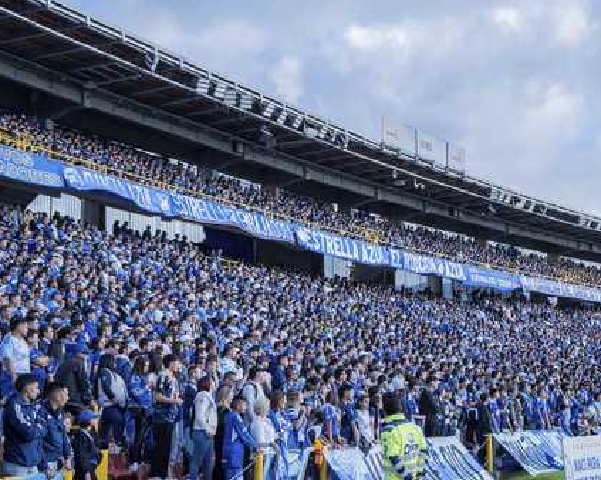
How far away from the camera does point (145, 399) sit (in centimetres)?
1300

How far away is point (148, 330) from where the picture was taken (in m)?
18.2

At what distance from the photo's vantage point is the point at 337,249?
128 ft

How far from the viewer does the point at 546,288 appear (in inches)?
1980

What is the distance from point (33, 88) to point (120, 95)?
11.0 feet

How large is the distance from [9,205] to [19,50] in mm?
4742

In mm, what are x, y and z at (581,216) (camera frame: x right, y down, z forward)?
(16608, -1382, 56257)

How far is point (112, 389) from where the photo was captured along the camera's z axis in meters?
12.8

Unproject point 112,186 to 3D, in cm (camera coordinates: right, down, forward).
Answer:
(-572, -163, 2962)

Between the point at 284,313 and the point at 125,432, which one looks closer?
the point at 125,432

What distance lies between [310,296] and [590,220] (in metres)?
30.3

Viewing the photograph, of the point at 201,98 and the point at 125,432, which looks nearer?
the point at 125,432

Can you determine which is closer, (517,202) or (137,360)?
(137,360)

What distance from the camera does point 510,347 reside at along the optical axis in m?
37.6

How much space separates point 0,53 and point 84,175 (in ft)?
15.4

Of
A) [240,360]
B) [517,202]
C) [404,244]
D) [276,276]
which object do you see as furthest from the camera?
[517,202]

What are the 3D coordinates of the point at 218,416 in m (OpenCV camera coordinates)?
(-1.05, 2.25, 12.32)

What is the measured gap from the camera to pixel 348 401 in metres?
15.6

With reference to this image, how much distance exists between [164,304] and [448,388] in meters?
7.09

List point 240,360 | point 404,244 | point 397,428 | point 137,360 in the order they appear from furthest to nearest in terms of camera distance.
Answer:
point 404,244 > point 240,360 > point 137,360 > point 397,428

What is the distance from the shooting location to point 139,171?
32.0 meters

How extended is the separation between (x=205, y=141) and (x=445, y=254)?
14.2m

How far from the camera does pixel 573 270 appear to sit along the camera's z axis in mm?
55505
